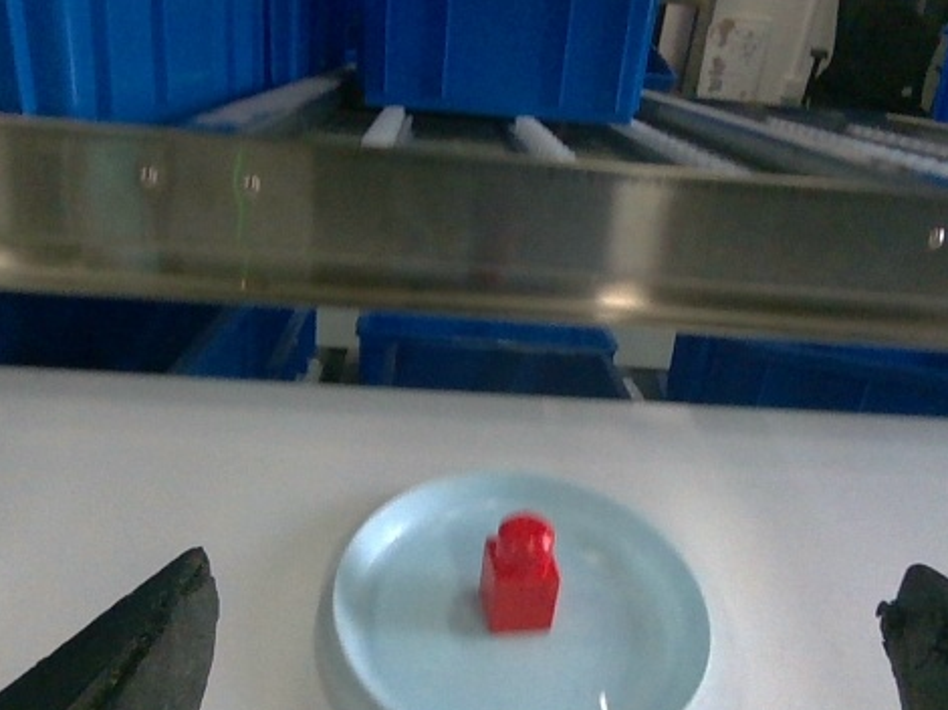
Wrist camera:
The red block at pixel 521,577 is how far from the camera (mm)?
378 mm

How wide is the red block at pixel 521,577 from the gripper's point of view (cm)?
4 cm

